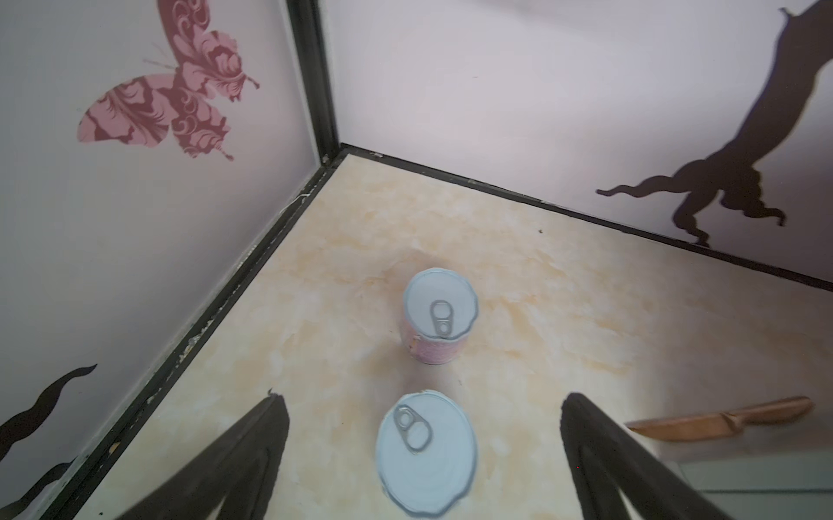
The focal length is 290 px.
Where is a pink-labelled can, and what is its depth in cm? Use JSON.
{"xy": [441, 297], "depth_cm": 28.5}
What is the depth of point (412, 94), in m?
0.442
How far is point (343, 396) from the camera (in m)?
0.281
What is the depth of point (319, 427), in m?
0.264
